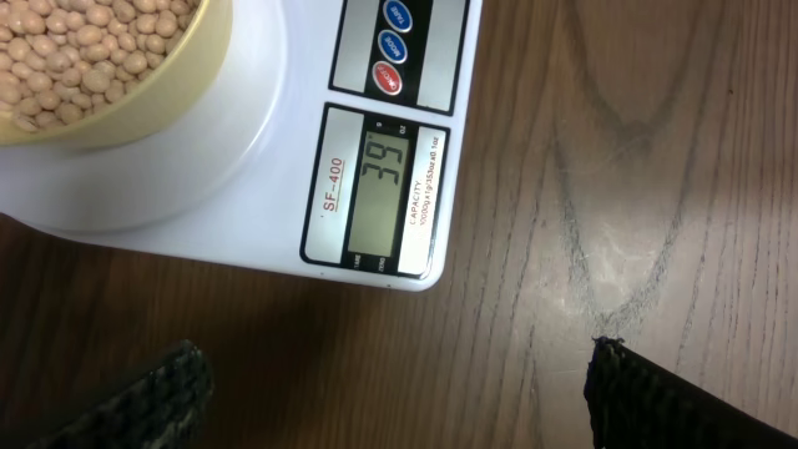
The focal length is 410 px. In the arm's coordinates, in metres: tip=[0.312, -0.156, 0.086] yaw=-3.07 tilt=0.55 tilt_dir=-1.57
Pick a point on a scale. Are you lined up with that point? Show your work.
Scale: pixel (294, 181)
Going straight down, the gripper lands at: (390, 314)
Gap right in the image ≈ -0.040 m
Gap up in the image ≈ 0.058 m
Image right, in the arm's axes = (cos(yaw), sin(yaw)) = (cos(-3.07), sin(-3.07)) = (-0.997, -0.072)
Image up, in the arm's axes = (-sin(yaw), cos(yaw)) = (0.072, -0.997)
Move = gap right * image right + gap up * image up = -0.040 * (-0.997, -0.072) + 0.058 * (0.072, -0.997) = (0.044, -0.055) m
Goal = tip + move = (0.312, -0.156) + (0.044, -0.055) = (0.356, -0.211) m
Distance to move = sqrt(0.044^2 + (-0.055)^2) = 0.070 m
Lined up (within 0.02 m)? 0.070 >= 0.02, so no
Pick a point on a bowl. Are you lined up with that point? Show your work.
Bowl: pixel (151, 107)
Going straight down, the gripper lands at: (390, 314)
Gap right in the image ≈ -0.072 m
Gap up in the image ≈ 0.070 m
Image right, in the arm's axes = (cos(yaw), sin(yaw)) = (cos(-3.07), sin(-3.07)) = (-0.997, -0.072)
Image up, in the arm's axes = (-sin(yaw), cos(yaw)) = (0.072, -0.997)
Move = gap right * image right + gap up * image up = -0.072 * (-0.997, -0.072) + 0.070 * (0.072, -0.997) = (0.077, -0.065) m
Goal = tip + move = (0.312, -0.156) + (0.077, -0.065) = (0.389, -0.221) m
Distance to move = sqrt(0.077^2 + (-0.065)^2) = 0.101 m
Lined up (within 0.02 m)? 0.101 >= 0.02, so no
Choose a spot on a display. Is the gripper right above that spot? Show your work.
Display: pixel (380, 176)
Going straight down, the gripper lands at: (390, 314)
Gap right in the image ≈ -0.005 m
Gap up in the image ≈ 0.061 m
Image right, in the arm's axes = (cos(yaw), sin(yaw)) = (cos(-3.07), sin(-3.07)) = (-0.997, -0.072)
Image up, in the arm's axes = (-sin(yaw), cos(yaw)) = (0.072, -0.997)
Move = gap right * image right + gap up * image up = -0.005 * (-0.997, -0.072) + 0.061 * (0.072, -0.997) = (0.009, -0.060) m
Goal = tip + move = (0.312, -0.156) + (0.009, -0.060) = (0.321, -0.216) m
Distance to move = sqrt(0.009^2 + (-0.060)^2) = 0.061 m
Lined up (within 0.02 m)? 0.061 >= 0.02, so no
